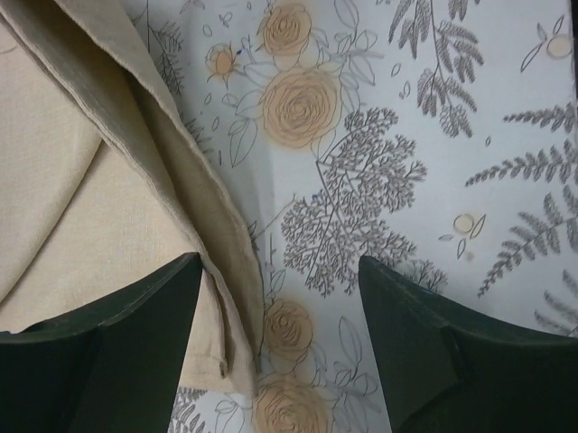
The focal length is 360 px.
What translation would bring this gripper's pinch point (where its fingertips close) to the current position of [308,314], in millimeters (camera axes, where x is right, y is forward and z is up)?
(13, 12, -25)

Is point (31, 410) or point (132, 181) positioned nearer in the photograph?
point (31, 410)

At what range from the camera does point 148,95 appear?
6.82 inches

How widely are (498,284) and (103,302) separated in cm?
13.4

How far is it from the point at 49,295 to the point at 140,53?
0.17 meters

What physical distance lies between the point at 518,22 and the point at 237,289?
162mm

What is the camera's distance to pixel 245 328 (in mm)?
171

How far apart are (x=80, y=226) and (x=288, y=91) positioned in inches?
6.24

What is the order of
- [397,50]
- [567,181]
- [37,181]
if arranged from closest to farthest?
1. [567,181]
2. [397,50]
3. [37,181]

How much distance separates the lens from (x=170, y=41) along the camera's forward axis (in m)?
0.21

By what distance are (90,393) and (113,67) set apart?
0.481 feet

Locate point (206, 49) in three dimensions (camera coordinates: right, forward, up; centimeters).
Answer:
(-4.2, 19.5, 9.5)

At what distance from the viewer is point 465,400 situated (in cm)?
6.4

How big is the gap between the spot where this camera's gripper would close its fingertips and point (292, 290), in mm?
23

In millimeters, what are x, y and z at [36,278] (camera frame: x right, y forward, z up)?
(-169, 242, -40)

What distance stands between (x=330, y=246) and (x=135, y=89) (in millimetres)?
122

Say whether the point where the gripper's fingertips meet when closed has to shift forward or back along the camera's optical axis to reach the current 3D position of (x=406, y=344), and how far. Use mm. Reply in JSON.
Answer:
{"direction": "back", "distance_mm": 56}

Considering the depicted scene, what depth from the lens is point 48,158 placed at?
0.24m

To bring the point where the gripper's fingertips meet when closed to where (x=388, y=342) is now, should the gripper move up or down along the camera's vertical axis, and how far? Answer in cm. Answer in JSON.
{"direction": "down", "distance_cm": 2.0}

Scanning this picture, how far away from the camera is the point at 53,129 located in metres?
0.24

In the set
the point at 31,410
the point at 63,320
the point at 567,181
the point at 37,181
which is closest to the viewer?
the point at 31,410

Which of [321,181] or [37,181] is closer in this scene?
[321,181]

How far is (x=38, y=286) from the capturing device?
9.45 inches

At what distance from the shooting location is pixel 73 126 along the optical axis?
0.738 feet

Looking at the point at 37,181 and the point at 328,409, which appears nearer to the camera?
the point at 328,409

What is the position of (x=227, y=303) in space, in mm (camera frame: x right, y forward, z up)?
(-25, 164, -39)

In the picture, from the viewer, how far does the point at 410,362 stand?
0.296 ft
